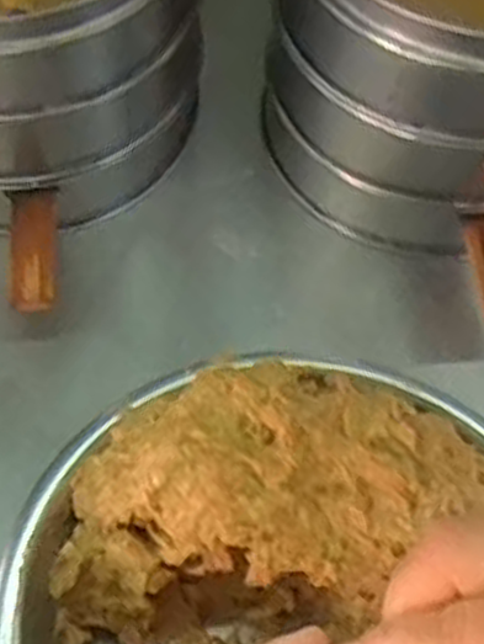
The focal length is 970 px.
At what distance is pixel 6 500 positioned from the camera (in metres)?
0.577

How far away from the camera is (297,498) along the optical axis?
0.459 metres

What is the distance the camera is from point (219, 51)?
772 millimetres

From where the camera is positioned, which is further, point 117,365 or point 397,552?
point 117,365

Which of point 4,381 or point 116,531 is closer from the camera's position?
point 116,531

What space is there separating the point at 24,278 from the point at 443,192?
270 mm

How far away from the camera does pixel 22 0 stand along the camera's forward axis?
54.8cm

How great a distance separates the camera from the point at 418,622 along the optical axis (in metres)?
0.276

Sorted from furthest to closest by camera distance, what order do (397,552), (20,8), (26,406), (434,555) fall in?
(26,406) → (20,8) → (397,552) → (434,555)

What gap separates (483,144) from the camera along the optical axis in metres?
0.592

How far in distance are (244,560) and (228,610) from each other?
0.090 metres

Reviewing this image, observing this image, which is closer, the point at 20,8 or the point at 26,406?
the point at 20,8

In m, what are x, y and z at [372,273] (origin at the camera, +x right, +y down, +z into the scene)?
(0.088, -0.032, 0.684)

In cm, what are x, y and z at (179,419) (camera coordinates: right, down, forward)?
(-3.1, 4.9, 47.7)

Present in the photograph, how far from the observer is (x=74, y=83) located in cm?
60.0

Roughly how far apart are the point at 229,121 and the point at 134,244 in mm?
133

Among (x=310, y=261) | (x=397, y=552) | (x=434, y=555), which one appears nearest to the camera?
(x=434, y=555)

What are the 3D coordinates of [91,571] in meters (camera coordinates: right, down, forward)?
(-0.076, 0.128, 0.482)

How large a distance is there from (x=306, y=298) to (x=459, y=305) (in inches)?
4.14

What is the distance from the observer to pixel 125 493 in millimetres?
466

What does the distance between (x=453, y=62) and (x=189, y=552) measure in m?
0.295

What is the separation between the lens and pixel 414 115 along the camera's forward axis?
59.1cm

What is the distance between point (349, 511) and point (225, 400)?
80 mm
